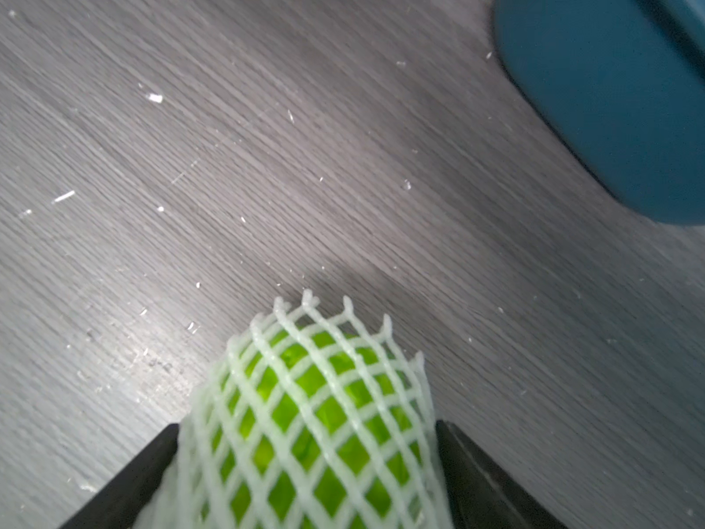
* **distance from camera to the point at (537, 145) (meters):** 0.148
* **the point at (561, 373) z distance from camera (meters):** 0.146
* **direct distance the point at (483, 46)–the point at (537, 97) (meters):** 0.034
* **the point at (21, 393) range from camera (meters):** 0.109
